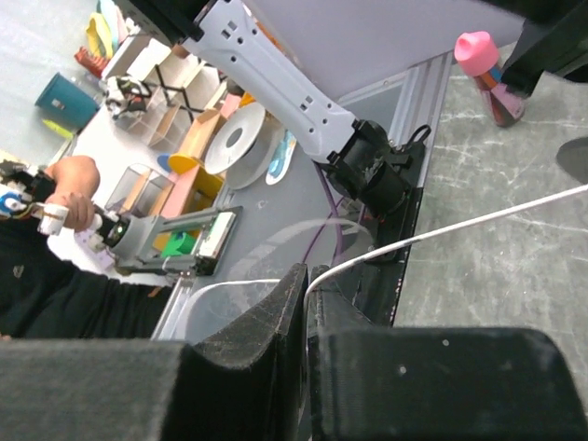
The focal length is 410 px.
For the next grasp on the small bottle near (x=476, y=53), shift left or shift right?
right
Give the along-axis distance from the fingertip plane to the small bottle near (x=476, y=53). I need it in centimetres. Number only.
35.5
